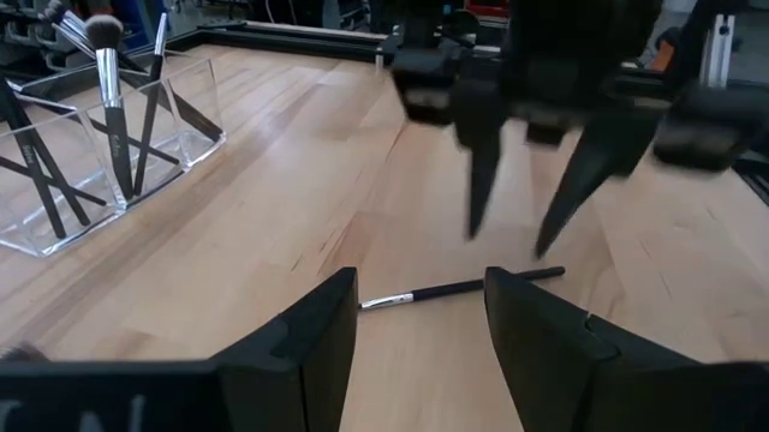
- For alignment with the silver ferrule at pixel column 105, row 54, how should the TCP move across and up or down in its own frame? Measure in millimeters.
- left by 221 mm and up by 73 mm
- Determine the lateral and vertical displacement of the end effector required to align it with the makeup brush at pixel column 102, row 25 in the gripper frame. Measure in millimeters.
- left by 223 mm and up by 93 mm
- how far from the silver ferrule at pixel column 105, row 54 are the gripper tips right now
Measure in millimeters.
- 315 mm
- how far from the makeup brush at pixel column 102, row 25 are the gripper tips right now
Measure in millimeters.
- 328 mm
